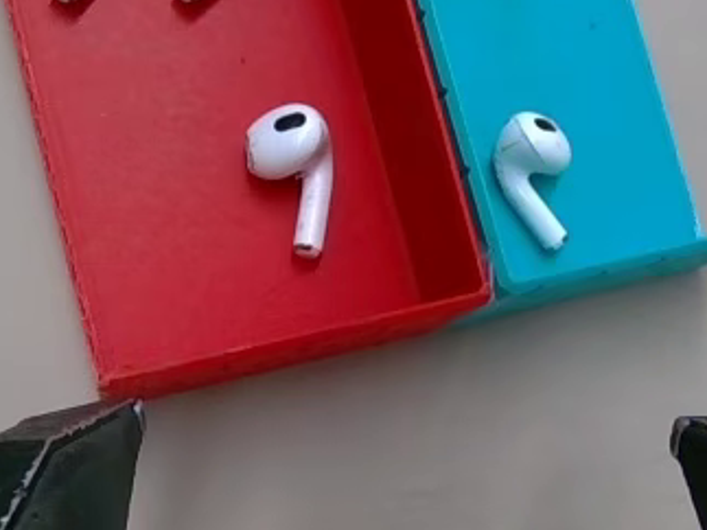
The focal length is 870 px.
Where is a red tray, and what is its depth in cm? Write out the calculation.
Location: (147, 86)
Endpoints: (40, 132), (423, 40)
Span in the image = √((423 − 40)² + (132 − 40)²) = 394 px
Physical span ≈ 7.8 cm
Distance = focal length × physical span ÷ span in the image = 870 × 7.8 ÷ 394 = 17.2 cm
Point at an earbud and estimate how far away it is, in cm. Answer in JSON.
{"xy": [287, 141], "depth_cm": 17.2}
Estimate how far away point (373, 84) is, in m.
0.19
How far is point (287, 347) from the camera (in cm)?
15.1
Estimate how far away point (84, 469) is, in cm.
8.0
